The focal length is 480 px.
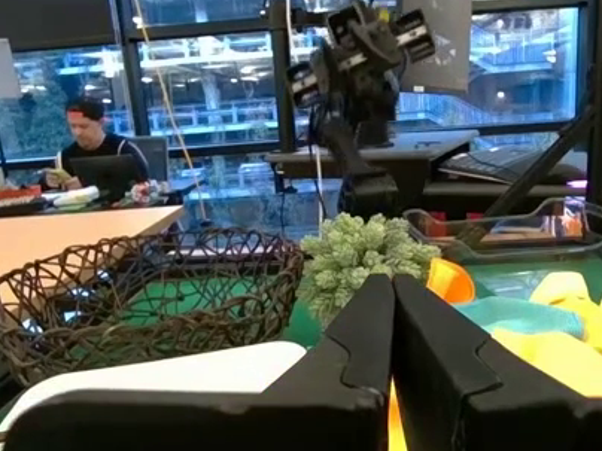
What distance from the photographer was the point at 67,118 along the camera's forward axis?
266.6 centimetres

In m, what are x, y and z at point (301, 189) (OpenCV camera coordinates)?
(0.004, -0.096, 1.298)

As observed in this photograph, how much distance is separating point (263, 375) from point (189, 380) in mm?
54

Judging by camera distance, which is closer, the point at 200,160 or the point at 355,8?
the point at 355,8

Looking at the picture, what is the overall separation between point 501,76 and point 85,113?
267.1 cm

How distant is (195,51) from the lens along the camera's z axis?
10.909 feet

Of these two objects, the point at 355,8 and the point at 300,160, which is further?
the point at 300,160

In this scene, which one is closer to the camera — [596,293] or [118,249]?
[596,293]

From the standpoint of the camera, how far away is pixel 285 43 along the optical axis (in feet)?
4.11

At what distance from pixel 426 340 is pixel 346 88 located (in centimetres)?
52.9

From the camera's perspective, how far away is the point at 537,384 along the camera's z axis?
0.194ft

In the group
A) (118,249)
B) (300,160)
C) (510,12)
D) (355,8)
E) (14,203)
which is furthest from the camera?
(510,12)

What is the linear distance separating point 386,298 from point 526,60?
3700mm

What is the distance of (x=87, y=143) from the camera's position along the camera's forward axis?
8.836 feet

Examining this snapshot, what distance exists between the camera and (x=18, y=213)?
205.9 centimetres

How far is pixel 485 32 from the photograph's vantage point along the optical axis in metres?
3.20

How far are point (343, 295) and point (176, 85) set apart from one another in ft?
10.59

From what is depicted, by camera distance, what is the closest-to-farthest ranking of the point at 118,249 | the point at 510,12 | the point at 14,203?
the point at 118,249 < the point at 14,203 < the point at 510,12

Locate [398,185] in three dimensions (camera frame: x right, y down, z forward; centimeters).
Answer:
(22.4, -9.2, 109.0)

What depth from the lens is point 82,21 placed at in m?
3.18

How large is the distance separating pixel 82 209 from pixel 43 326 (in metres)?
1.63

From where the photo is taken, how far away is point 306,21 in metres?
1.22

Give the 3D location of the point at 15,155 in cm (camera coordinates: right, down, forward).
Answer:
(-199.4, -49.3, 348.3)
